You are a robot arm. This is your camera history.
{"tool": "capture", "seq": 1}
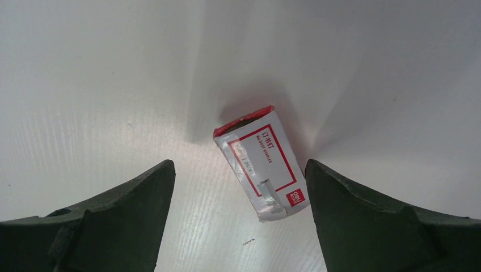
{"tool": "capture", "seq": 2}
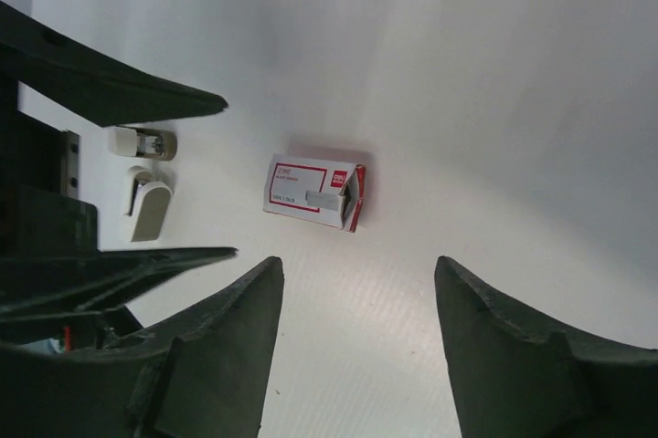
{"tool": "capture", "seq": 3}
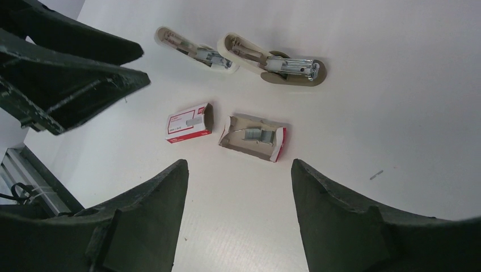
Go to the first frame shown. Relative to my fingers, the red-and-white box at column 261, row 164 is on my right.
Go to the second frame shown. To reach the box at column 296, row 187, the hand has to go left.
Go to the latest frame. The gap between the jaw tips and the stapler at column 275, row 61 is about fifteen centimetres.
